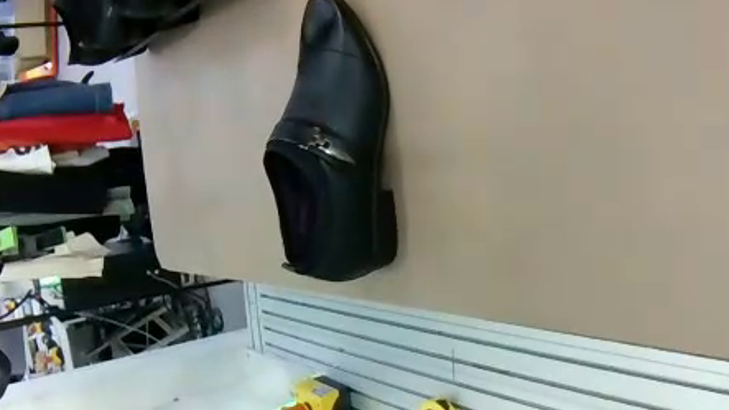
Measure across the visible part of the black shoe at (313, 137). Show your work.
Real span ~ 10.1 cm
Edge pixels: (271, 140), (384, 133)
Span in pixels = sqrt((384 - 271)**2 + (140 - 133)**2) = 113 px
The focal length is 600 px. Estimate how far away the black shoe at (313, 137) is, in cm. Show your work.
Distance from the camera = focal length * real span / span in pixels = 600 * 10.1 / 113 = 53.6 cm
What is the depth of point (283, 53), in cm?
63.2
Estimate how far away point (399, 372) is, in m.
0.808
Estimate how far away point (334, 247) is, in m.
0.515
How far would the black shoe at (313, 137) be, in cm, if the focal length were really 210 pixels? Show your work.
Distance from the camera = focal length * real span / span in pixels = 210 * 10.1 / 113 = 18.8 cm
